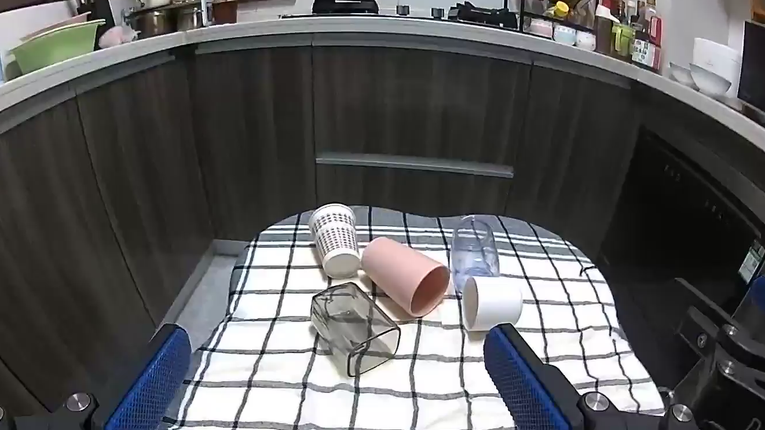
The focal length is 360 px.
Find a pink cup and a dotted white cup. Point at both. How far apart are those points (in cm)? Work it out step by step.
Pink cup: pixel (404, 276), depth ≈ 42.8 cm
Dotted white cup: pixel (335, 239), depth ≈ 49.7 cm
Offset across the image ≈ 9.5 cm
Depth offset = 49.7 - 42.8 = 6.9 cm
Distance = √(offset across the image² + depth offset²) = √(9.5² + 6.9²) = 11.7 cm
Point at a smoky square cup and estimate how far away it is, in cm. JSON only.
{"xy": [356, 330], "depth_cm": 38.3}
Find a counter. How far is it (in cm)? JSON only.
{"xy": [284, 31], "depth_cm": 83.0}
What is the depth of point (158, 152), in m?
0.86
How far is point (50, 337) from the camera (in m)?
0.50
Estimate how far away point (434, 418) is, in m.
0.32
